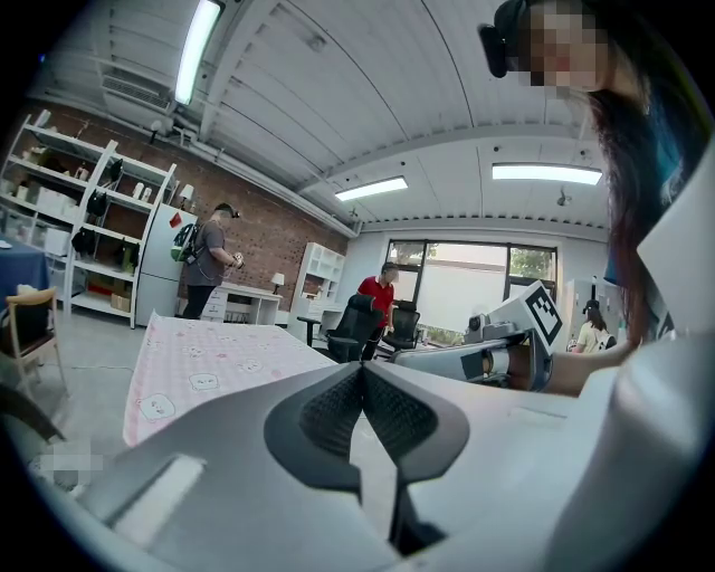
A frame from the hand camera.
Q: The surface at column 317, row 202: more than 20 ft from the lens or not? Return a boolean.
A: false
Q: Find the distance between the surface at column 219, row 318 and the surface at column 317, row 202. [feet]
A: about 9.8 ft
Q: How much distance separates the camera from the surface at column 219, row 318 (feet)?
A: about 6.3 ft
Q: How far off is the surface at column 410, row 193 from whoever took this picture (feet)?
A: about 8.3 ft
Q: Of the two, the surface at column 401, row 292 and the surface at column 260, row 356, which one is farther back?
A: the surface at column 401, row 292
